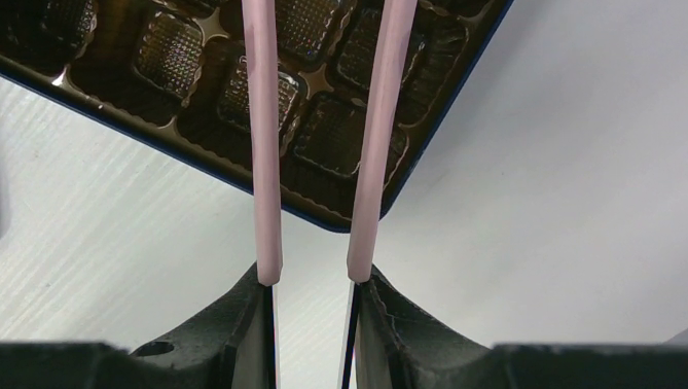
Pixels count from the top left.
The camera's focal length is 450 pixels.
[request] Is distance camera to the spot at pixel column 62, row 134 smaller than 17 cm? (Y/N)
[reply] N.
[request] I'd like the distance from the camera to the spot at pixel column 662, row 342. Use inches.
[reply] 10.9 in.
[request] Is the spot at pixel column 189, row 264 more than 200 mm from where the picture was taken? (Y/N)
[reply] Y.
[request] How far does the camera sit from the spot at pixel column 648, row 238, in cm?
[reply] 24.9 cm.
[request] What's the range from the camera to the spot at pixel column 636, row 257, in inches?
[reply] 10.0 in.
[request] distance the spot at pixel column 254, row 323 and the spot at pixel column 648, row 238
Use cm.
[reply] 24.5 cm.
